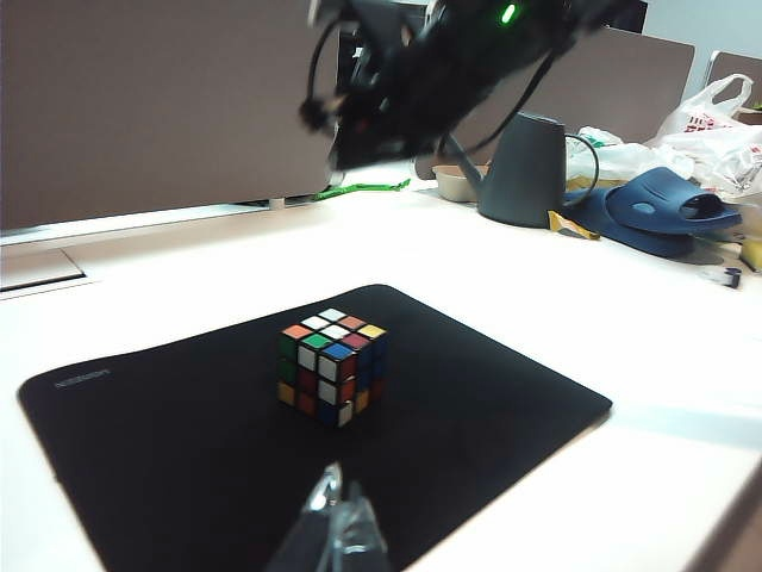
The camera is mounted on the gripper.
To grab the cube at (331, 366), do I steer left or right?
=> The answer is left.
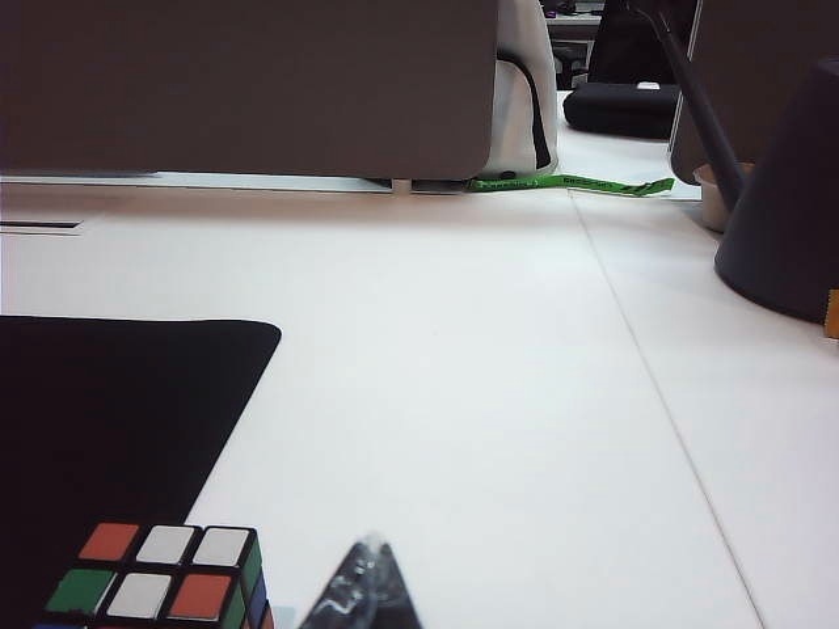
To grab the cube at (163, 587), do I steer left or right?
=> The answer is left.
